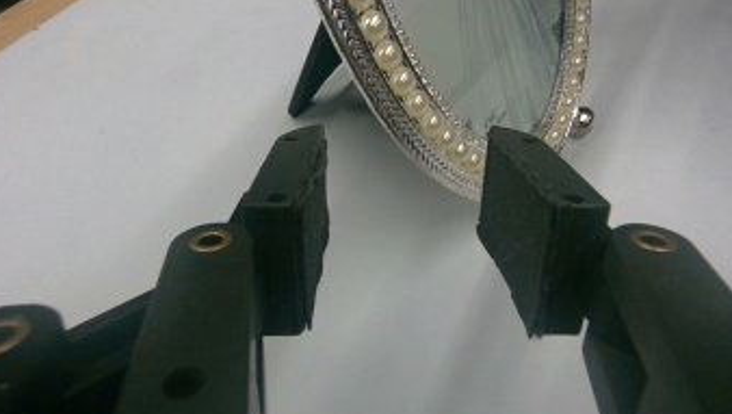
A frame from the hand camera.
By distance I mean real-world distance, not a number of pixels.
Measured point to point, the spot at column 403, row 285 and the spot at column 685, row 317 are 11.3 cm apart.
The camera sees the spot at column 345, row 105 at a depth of 22.9 cm.
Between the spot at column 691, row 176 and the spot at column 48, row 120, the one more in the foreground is the spot at column 691, row 176.
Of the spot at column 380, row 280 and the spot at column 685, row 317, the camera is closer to the spot at column 685, row 317.
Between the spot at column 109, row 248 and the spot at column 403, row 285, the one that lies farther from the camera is the spot at column 109, row 248.
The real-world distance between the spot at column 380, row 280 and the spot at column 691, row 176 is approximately 12.8 cm.
